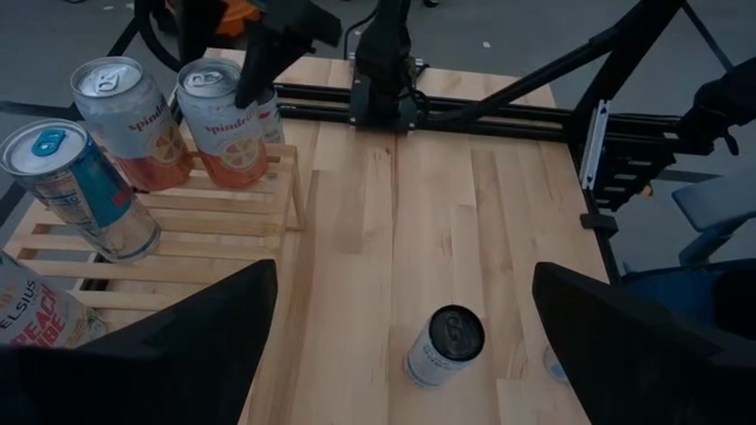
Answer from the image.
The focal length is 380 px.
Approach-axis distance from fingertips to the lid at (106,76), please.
237 mm more.
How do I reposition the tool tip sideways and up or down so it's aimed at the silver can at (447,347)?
Just 51 mm right and 179 mm down.
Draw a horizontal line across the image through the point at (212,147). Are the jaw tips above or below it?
The jaw tips appear below the point at (212,147) in the image.
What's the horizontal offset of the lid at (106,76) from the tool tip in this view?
Around 238 mm left.
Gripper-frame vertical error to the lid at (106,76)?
A correction of 57 mm up.
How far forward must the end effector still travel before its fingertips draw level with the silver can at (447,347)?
194 mm from the fingertips.
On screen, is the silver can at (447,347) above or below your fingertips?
In the photo, the silver can at (447,347) is below the fingertips.
